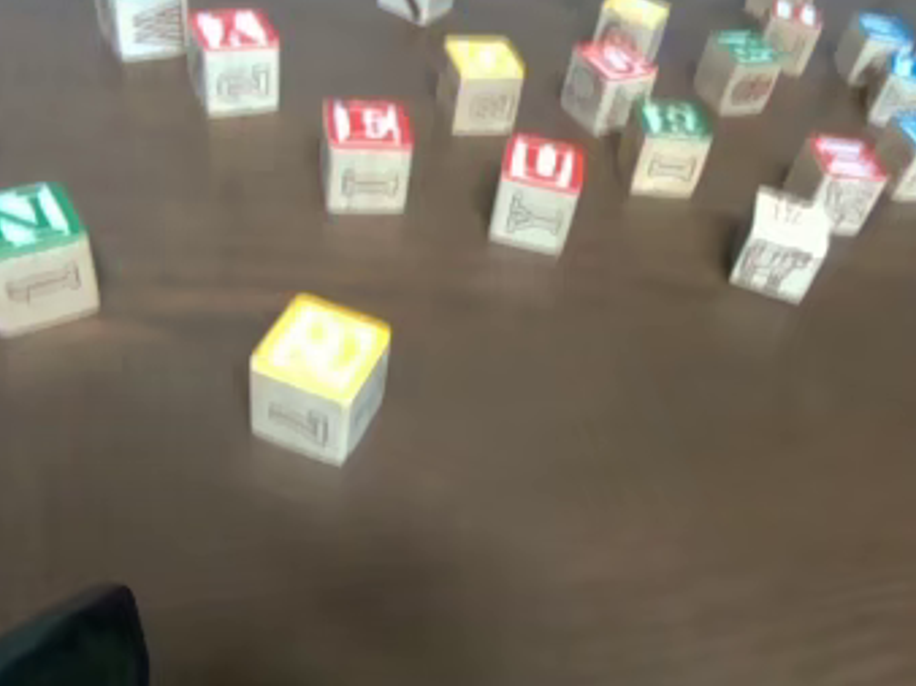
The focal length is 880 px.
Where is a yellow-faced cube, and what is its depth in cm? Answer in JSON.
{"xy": [318, 364], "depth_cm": 24.1}
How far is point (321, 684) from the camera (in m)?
0.211
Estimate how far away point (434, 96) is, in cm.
40.7
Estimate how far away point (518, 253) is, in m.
0.341
